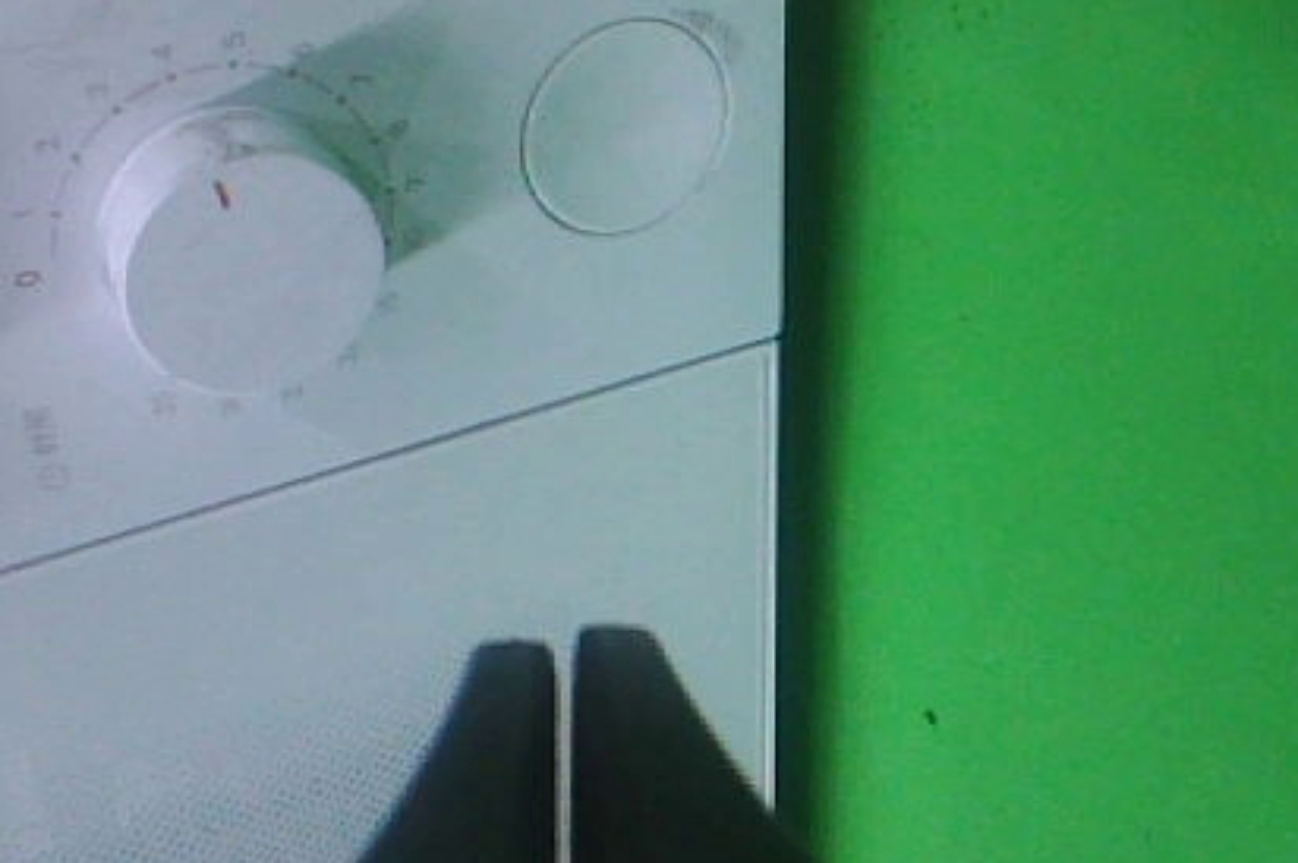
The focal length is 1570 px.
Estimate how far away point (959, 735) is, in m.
0.281
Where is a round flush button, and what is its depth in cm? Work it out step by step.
Location: (625, 127)
Endpoints: (625, 20), (625, 231)
Size in the image = 231 − 20 = 211 px
Actual size ≈ 3.3 cm
Depth = focal length × actual size / size in the image = 1570 × 3.3 / 211 = 24.6 cm
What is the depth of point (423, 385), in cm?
24.6
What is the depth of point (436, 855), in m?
0.086
